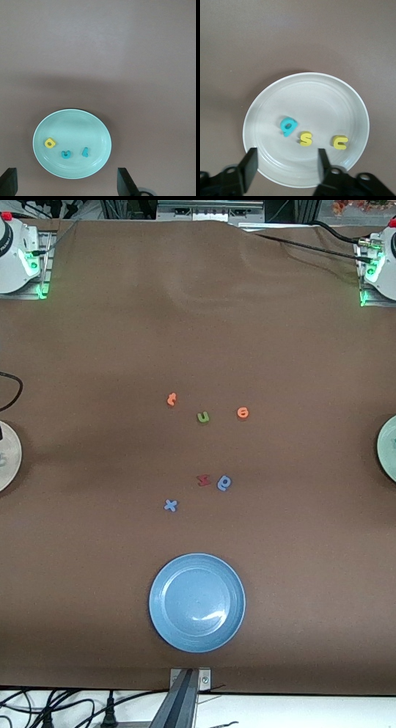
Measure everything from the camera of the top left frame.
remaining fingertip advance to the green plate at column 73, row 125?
27.0 cm
